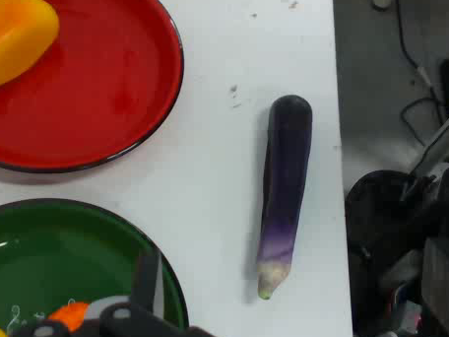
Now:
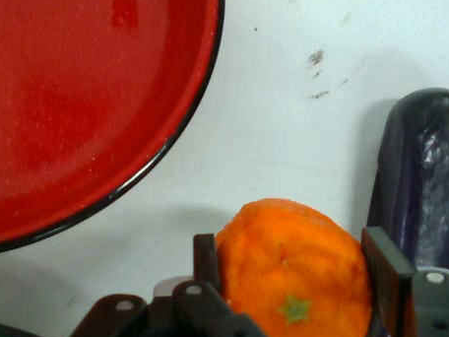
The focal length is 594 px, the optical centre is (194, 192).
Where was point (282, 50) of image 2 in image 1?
[215, 89]
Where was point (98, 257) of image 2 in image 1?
[131, 183]
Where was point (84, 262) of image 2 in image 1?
[124, 185]
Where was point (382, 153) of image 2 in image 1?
[266, 131]
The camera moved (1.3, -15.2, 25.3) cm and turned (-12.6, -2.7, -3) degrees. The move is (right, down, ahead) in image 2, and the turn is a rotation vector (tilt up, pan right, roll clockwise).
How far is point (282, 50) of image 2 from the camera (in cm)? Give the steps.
Same point in image 1: (215, 89)
Lens distortion: small
Without the rotation = (215, 89) rotated by (12.6, 2.7, 3) degrees = (255, -52)
Shift in y = -52 - 50 = -102 px
Pixels from centre = -52 - 192 = -244 px
Depth = (focal length * move down - pixels from centre * move ahead) / shift = (594 * (-15.2) - (-244) * 25.3) / (-102) = (-9028.8 - (-6173.2)) / (-102) = -2855.6 / (-102) = 28.0 cm
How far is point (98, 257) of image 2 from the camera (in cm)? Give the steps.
Same point in image 1: (131, 183)
Lens distortion: small
Without the rotation = (131, 183) rotated by (12.6, 2.7, 3) degrees = (162, 47)
Shift in y = 47 - 257 = -210 px
Pixels from centre = 47 - 192 = -145 px
Depth = (focal length * move down - pixels from centre * move ahead) / shift = (594 * (-15.2) - (-145) * 25.3) / (-210) = (-9028.8 - (-3668.5)) / (-210) = -5360.3 / (-210) = 25.5 cm
